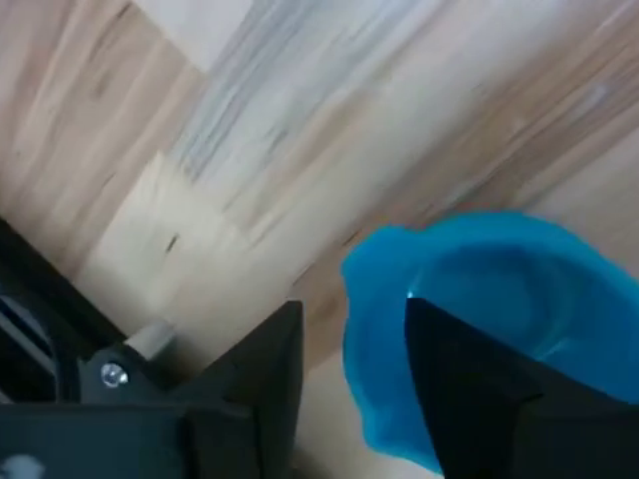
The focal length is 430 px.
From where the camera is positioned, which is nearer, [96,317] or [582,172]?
[582,172]

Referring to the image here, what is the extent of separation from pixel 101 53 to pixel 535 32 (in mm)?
130

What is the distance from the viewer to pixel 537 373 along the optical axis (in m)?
0.067

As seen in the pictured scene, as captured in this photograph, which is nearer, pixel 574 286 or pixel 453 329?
pixel 453 329

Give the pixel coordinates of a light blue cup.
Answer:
(509, 334)

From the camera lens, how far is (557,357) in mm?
118

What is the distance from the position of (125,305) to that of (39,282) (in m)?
0.035

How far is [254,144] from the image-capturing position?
0.138m

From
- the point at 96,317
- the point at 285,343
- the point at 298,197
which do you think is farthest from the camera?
the point at 96,317

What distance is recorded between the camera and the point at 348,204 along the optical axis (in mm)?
136

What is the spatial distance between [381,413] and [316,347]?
45 millimetres

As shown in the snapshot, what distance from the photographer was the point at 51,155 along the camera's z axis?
0.161 meters

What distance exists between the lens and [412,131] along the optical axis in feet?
0.405

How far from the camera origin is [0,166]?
0.169 meters

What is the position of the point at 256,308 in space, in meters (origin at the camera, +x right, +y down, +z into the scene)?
(-0.024, 0.026, 0.161)

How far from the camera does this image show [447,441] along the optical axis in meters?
0.081

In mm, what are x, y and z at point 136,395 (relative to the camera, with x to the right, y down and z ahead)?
(-68, 58, 157)

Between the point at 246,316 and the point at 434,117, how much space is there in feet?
0.317
